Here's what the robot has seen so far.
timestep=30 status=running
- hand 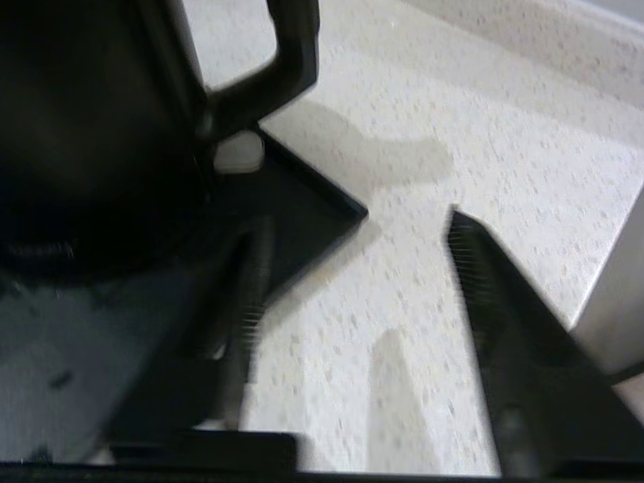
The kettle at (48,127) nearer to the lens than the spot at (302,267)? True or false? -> true
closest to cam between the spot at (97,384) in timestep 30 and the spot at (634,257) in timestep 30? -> spot at (97,384) in timestep 30
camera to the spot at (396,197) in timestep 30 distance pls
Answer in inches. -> 10.2
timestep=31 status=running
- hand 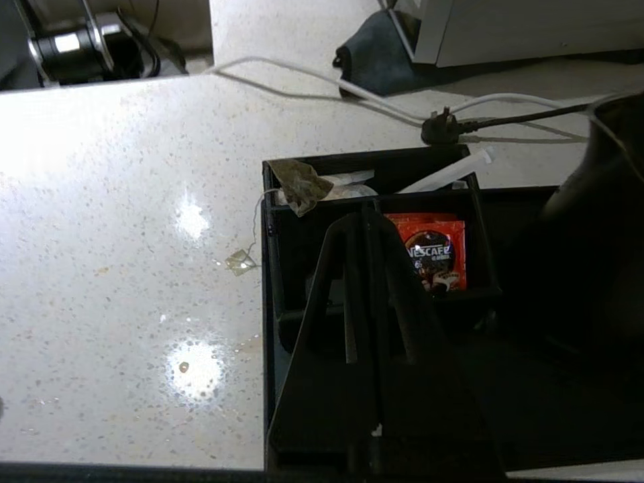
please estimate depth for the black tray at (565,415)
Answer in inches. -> 12.0
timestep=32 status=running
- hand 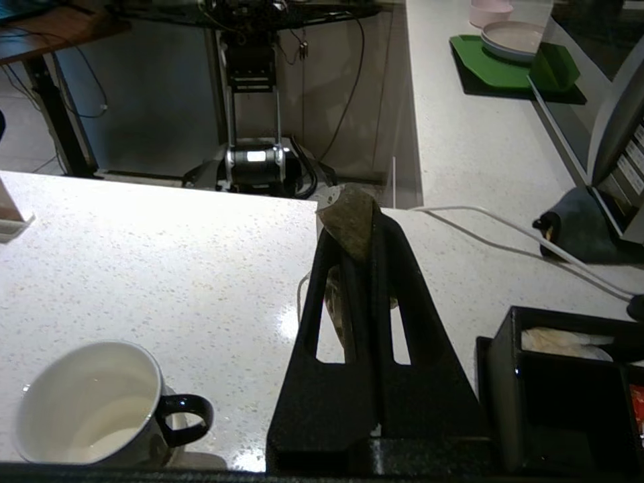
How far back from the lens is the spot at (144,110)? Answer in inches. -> 67.4
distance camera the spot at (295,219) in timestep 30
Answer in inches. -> 9.6
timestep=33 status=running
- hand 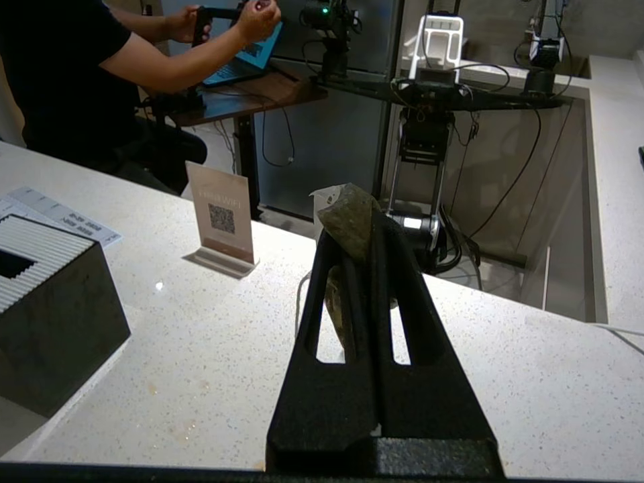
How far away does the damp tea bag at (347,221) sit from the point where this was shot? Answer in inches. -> 4.8
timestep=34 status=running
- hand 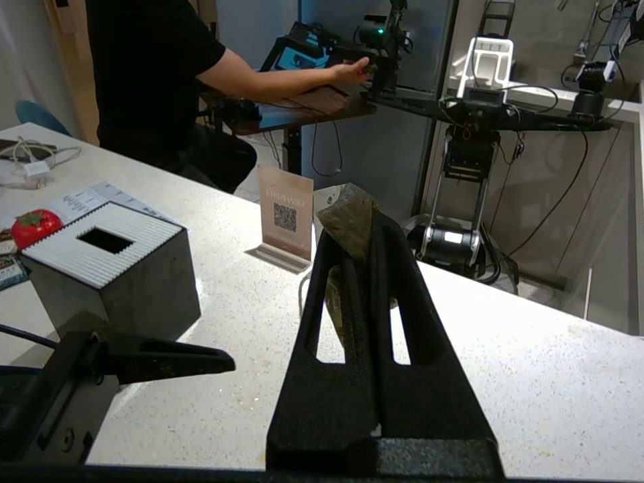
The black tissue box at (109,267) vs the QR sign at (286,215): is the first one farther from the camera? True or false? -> false
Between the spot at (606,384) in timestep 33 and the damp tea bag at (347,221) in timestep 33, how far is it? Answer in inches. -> 20.7
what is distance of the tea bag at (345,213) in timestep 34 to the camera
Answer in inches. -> 4.9
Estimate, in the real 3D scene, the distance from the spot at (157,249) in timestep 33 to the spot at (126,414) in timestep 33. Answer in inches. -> 11.3
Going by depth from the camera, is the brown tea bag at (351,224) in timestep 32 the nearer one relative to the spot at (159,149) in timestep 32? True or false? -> true
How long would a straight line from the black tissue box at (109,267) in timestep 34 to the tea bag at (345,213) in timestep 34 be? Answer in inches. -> 16.4
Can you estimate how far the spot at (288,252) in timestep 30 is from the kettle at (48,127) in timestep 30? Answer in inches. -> 4.7
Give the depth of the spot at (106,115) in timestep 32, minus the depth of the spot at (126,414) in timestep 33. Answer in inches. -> 48.9
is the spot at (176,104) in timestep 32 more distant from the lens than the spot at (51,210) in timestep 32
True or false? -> true
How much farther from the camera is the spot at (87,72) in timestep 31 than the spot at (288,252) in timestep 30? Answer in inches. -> 39.2
